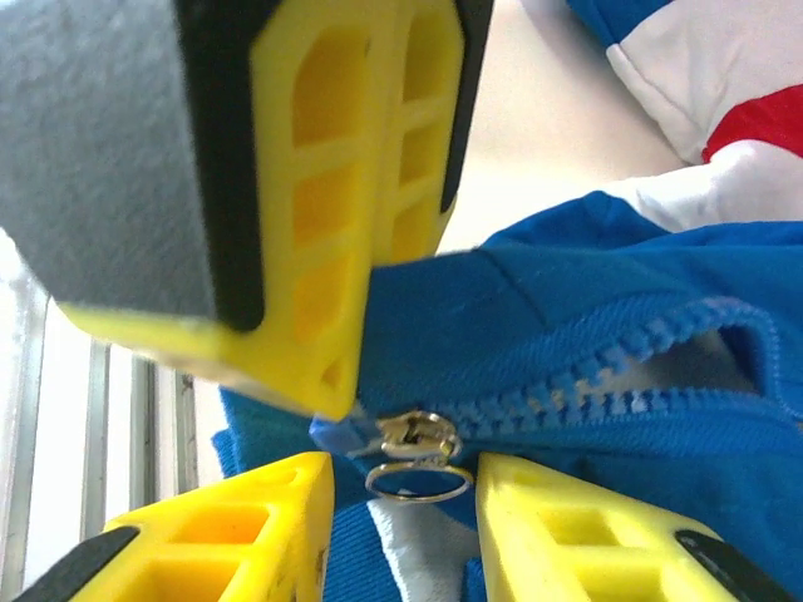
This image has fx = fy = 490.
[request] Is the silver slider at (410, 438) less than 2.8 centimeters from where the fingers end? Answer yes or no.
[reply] yes
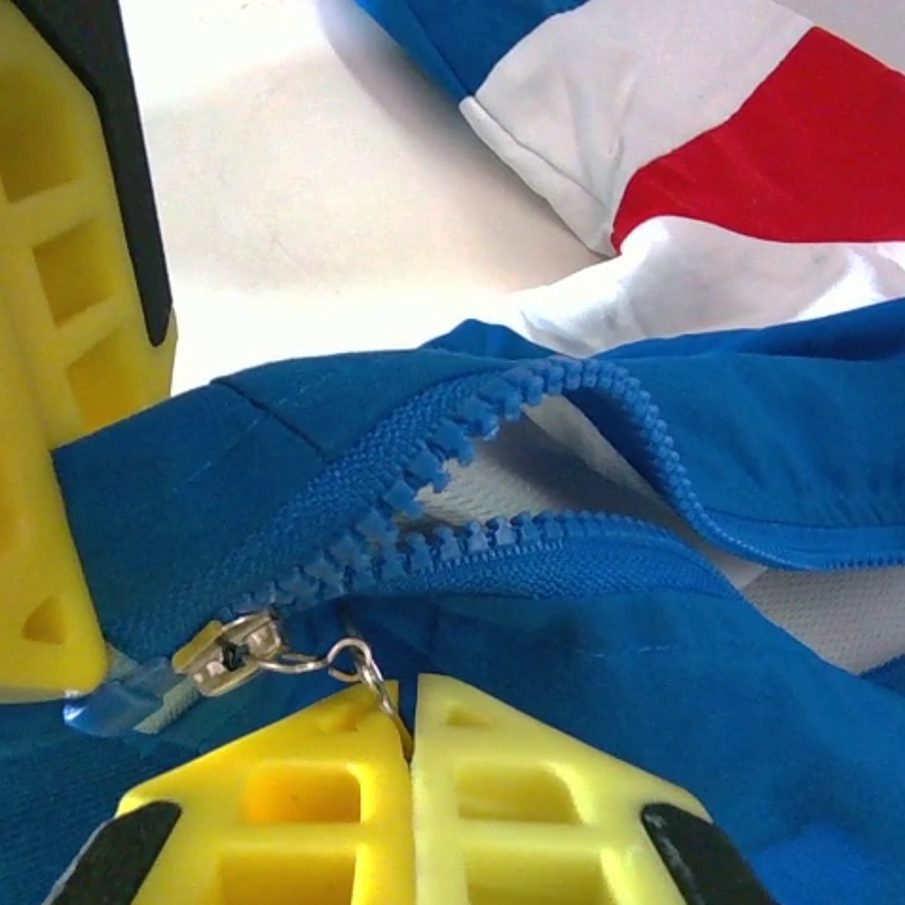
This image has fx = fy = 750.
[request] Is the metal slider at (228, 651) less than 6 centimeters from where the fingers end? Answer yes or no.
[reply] yes
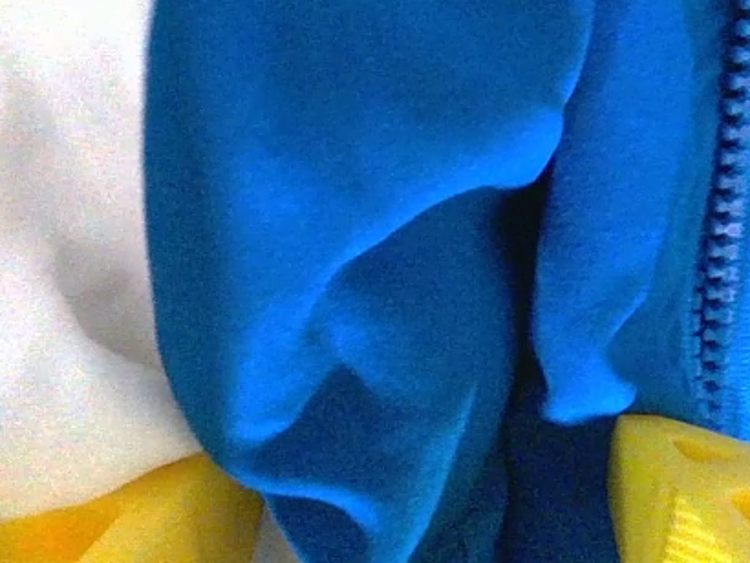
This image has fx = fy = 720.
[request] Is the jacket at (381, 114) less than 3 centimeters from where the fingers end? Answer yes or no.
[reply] no
